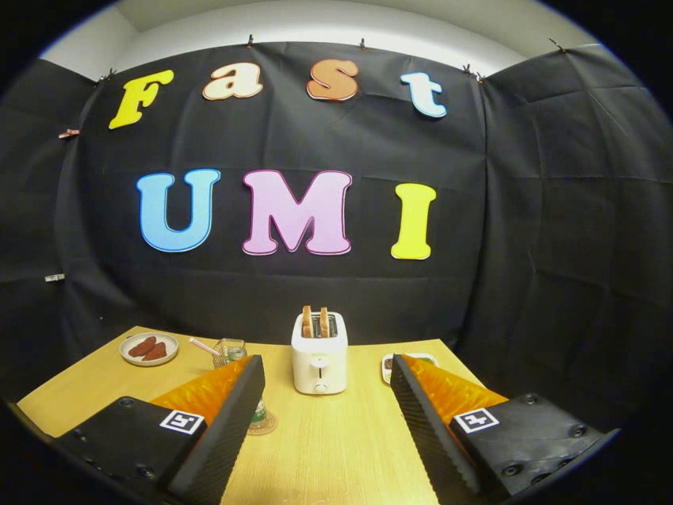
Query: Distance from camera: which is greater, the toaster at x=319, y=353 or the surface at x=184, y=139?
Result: The surface at x=184, y=139 is deeper.
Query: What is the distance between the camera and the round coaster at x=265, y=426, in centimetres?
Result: That's 38.8 cm.
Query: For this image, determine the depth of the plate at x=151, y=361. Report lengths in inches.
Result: I'd say 20.5 in.
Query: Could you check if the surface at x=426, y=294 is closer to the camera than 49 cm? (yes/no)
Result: No.
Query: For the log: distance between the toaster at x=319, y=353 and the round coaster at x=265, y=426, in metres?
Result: Around 0.218 m, point to point.
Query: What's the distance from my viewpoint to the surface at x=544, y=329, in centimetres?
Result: It's roughly 68.8 cm from the lens.
